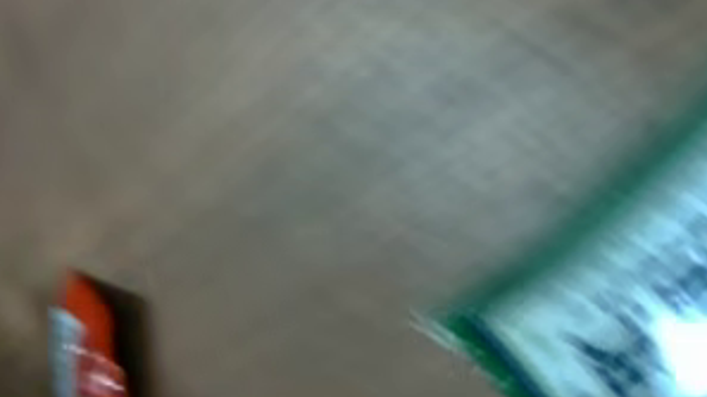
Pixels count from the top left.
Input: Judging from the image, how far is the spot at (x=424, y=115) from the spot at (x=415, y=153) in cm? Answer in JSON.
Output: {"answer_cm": 0.7}
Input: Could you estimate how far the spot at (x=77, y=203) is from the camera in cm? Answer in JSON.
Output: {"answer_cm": 20.5}
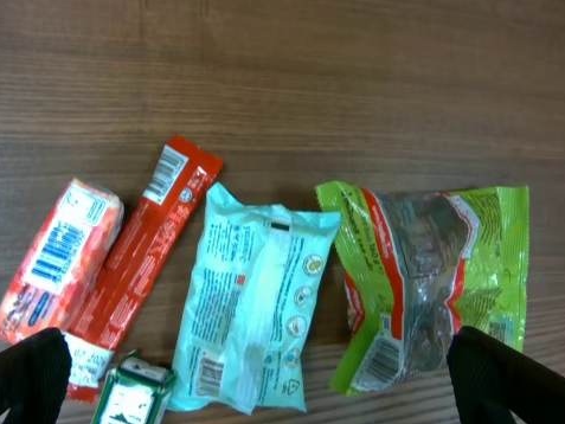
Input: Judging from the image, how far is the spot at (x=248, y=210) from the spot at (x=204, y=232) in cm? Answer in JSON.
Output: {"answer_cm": 2.8}
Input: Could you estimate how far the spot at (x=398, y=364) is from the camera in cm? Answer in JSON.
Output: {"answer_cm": 22.0}
